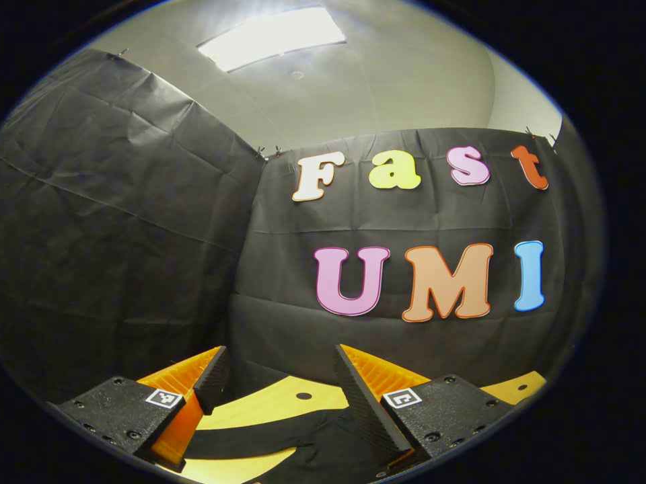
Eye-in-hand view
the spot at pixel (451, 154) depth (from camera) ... 75.3 centimetres
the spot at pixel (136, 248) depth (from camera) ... 47.8 centimetres
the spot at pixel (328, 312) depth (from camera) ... 77.9 centimetres
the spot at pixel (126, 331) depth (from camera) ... 37.2 centimetres
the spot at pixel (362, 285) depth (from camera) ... 78.1 centimetres
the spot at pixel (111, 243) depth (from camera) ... 38.7 centimetres
